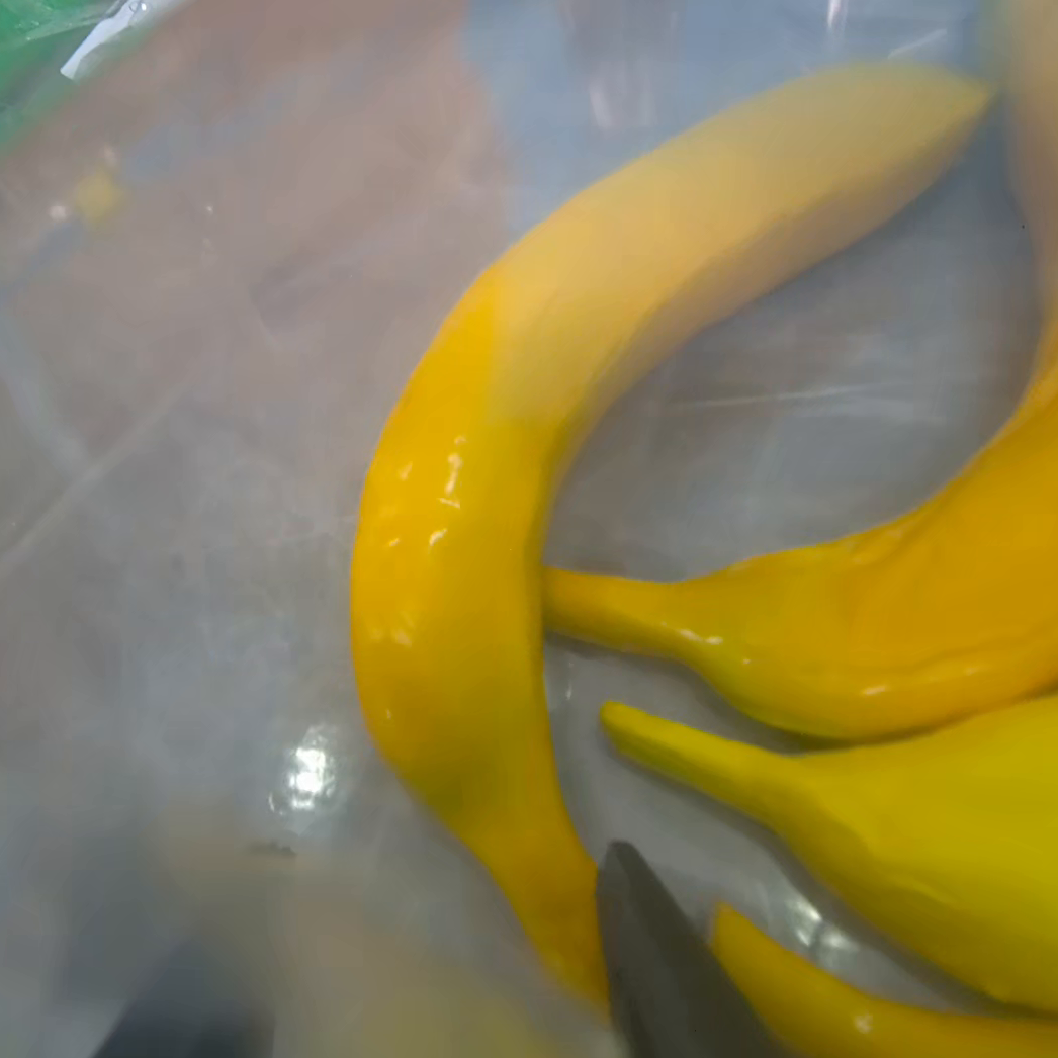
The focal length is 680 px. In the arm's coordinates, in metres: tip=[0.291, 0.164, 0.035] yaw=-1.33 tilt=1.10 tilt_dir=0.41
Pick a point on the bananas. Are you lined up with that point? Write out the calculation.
Bananas: pixel (1012, 549)
Where the gripper would land, going straight down: (489, 901)
Error right in the picture ~ 0.084 m
Error up in the picture ~ 0.037 m
Picture right, in the arm's axes = (cos(yaw), sin(yaw)) = (cos(-1.33), sin(-1.33)) = (0.238, -0.971)
Picture up, in the arm's axes = (-sin(yaw), cos(yaw)) = (0.971, 0.238)
Move = error right * picture right + error up * picture up = 0.084 * (0.238, -0.971) + 0.037 * (0.971, 0.238) = (0.056, -0.073) m
Goal = tip + move = (0.291, 0.164) + (0.056, -0.073) = (0.347, 0.091) m
Length of the move = sqrt(0.056**2 + (-0.073)**2) = 0.092 m
Lined up (within 0.02 m)? 0.092 >= 0.02, so no
